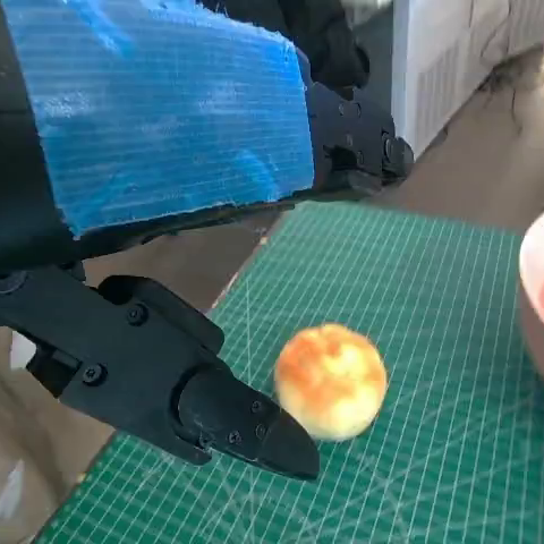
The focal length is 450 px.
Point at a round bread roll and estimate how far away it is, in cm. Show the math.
Position in the image: (330, 368)
Endpoints: (291, 339), (372, 420)
Size in the image = √((372 - 291)² + (420 - 339)²) = 115 px
True size ≈ 7.6 cm
Depth = focal length × true size / size in the image = 450 × 7.6 / 115 = 29.7 cm
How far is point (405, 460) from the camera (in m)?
0.285
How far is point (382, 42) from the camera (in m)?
1.343
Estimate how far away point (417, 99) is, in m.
1.515
